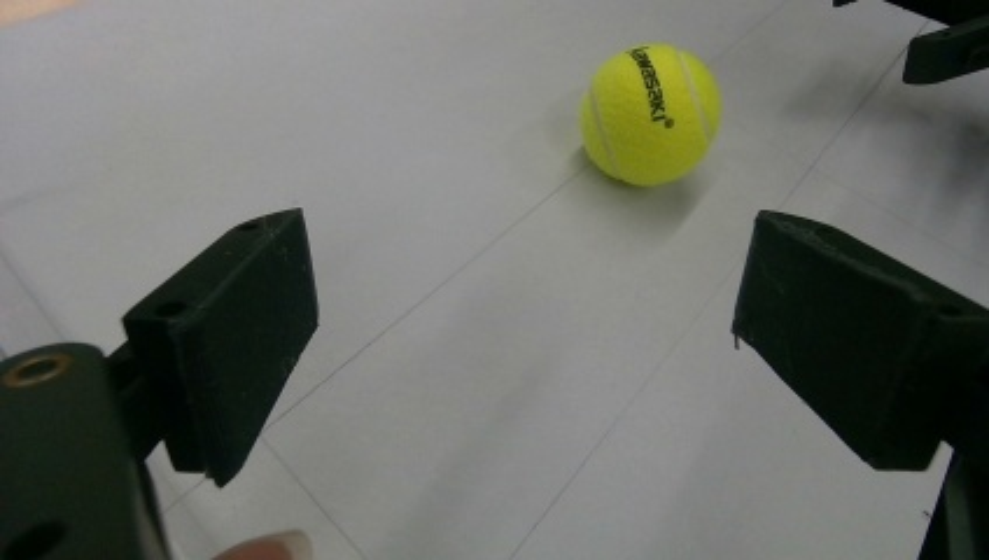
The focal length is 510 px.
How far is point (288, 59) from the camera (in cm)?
29.9
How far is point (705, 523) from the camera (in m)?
0.179
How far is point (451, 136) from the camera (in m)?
0.277
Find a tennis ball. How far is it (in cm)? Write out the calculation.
Location: (649, 108)
Edges: (650, 45), (650, 185)
Size in the image = 185 − 45 = 140 px
Physical size ≈ 6.3 cm
Distance = focal length × physical size ÷ size in the image = 510 × 6.3 ÷ 140 = 22.9 cm
